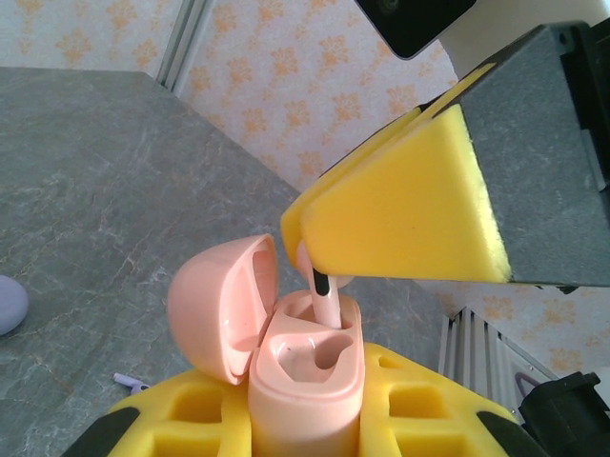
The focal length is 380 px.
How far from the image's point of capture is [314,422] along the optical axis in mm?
57

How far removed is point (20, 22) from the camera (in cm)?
48.2

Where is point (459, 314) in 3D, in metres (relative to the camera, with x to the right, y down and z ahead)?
(0.292, 0.156, 0.683)

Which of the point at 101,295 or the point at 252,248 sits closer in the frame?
the point at 252,248

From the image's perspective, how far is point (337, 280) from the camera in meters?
0.089

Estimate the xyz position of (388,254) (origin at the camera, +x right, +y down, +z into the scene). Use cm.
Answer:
(1.8, 0.5, 7.6)

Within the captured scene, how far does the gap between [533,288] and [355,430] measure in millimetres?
690

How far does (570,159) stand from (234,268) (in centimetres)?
7.0

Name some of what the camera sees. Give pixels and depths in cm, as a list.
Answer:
- salmon-pink charging case [305,371]: 7.2 cm
- case lid [224,305]: 6.0 cm
- salmon-pink earbud [321,300]: 8.3 cm

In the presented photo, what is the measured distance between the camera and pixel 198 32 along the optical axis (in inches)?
27.81

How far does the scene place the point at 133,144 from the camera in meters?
0.517

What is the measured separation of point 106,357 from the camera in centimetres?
28.8

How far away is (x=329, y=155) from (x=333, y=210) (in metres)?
0.630

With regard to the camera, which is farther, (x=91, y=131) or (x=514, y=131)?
(x=91, y=131)

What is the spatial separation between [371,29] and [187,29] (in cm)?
34.3

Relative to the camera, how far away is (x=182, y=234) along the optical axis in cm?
43.6

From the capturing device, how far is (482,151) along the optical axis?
68 mm

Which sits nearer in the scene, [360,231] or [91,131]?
[360,231]
